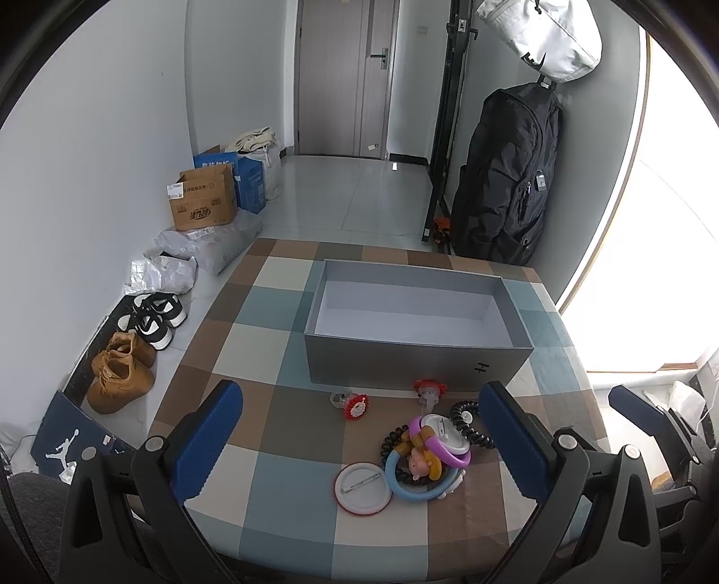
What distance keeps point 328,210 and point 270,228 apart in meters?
0.340

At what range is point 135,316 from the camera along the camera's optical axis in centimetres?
69.4

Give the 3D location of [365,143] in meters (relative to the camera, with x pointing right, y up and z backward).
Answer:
(0.056, 1.456, -2.180)

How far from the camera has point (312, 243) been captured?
39.1 cm

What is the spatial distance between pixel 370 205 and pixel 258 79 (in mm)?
1279

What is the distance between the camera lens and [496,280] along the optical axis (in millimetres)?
260

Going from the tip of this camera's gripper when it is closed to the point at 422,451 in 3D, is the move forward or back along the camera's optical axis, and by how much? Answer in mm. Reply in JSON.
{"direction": "forward", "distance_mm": 36}

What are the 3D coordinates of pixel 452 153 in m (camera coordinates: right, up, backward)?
(0.491, 0.801, -1.232)

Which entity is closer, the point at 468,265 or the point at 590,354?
the point at 468,265

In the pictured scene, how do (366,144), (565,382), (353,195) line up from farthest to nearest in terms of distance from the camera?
(366,144)
(353,195)
(565,382)

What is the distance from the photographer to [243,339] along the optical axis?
25.6cm

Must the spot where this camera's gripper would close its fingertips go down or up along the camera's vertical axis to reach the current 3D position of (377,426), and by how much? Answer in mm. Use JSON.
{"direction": "down", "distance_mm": 60}

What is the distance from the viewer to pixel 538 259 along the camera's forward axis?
518 millimetres

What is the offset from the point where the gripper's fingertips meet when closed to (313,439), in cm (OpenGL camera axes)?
(-3.4, -6.7, -6.2)

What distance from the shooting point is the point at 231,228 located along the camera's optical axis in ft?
3.312

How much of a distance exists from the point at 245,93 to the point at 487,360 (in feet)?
6.408

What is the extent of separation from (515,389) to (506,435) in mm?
186

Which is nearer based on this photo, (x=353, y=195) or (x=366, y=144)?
(x=353, y=195)

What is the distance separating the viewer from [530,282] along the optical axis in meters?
0.358

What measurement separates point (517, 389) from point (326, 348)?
7.38 inches

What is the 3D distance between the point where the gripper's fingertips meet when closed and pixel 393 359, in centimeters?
7.8

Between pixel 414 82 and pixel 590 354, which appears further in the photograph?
pixel 414 82

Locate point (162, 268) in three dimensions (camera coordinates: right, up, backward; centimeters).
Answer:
(-72.3, 13.9, -82.8)

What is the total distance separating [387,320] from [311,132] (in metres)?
2.480

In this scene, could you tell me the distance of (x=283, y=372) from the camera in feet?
0.770

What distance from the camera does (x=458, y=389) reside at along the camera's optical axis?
227 millimetres

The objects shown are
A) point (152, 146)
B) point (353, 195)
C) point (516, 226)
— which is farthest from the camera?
point (353, 195)
